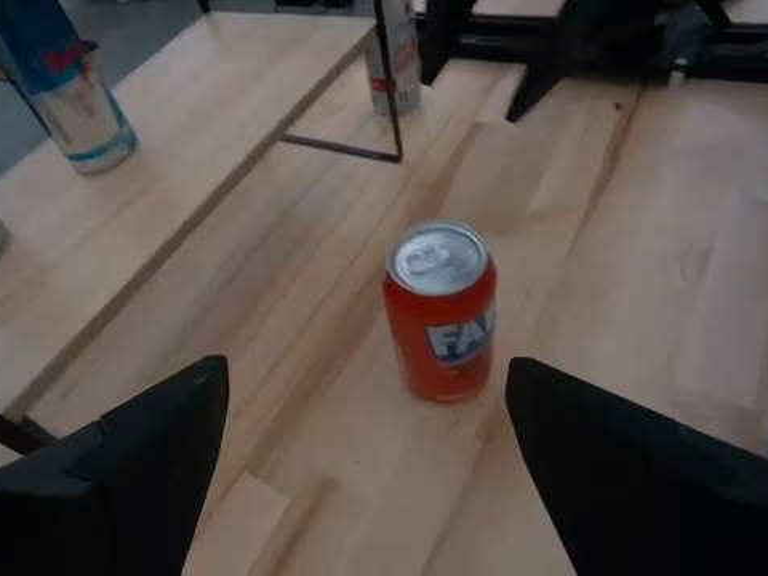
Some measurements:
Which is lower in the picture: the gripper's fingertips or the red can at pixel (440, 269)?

the gripper's fingertips

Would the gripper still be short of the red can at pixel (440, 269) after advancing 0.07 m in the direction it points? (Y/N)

Y

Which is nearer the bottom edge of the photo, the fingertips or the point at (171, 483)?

the point at (171, 483)

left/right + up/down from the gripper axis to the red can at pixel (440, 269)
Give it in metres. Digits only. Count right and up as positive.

(+0.052, -0.028)

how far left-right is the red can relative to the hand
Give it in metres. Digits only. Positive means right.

+0.052

